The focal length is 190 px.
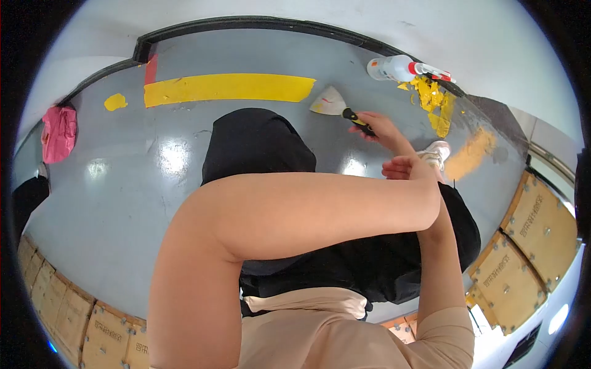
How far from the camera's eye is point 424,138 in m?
0.602

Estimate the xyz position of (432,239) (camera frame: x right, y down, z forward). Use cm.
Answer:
(22.4, 7.5, 26.4)

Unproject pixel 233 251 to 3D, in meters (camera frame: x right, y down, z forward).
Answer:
(-0.049, 0.039, 0.125)

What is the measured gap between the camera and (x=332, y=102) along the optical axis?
1.521 ft

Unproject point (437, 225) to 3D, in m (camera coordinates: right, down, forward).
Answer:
(0.235, 0.051, 0.266)

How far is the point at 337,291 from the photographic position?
1.057 ft

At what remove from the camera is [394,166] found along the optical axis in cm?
27.2

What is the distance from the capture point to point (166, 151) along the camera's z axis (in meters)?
0.492

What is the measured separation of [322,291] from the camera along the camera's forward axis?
12.36 inches

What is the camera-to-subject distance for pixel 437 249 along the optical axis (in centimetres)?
24.8

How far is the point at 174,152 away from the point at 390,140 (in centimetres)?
61.8

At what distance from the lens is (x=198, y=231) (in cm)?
11.4

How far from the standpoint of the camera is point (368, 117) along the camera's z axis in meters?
0.405
